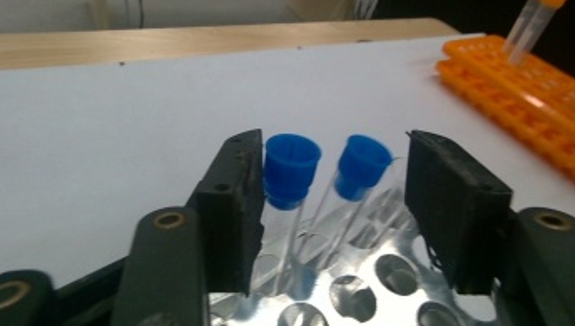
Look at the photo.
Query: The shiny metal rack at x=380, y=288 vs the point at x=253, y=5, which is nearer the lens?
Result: The shiny metal rack at x=380, y=288.
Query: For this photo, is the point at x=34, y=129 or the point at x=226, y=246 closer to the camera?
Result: The point at x=226, y=246.
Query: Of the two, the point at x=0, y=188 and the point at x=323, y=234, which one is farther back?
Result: The point at x=0, y=188.
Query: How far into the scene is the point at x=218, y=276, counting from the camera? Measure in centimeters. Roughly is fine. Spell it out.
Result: Eight centimetres.
